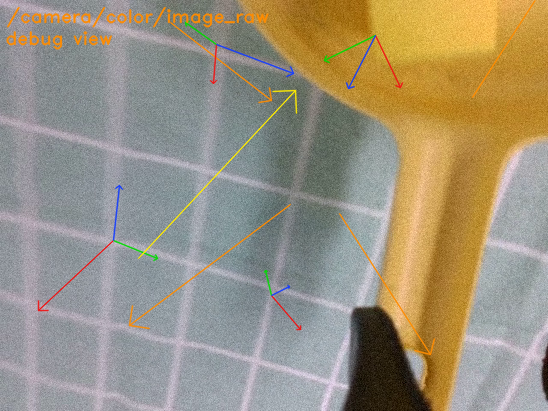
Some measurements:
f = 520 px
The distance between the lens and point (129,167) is 22.6 centimetres.
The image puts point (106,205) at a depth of 23.6 centimetres.
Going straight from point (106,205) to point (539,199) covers 18.4 centimetres.
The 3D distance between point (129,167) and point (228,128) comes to 4.9 centimetres.
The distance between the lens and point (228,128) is 21.2 centimetres.
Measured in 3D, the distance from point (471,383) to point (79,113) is 21.8 centimetres.
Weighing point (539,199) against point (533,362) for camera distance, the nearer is point (539,199).
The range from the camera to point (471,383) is 25.0 centimetres.
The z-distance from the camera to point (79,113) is 21.9 centimetres.
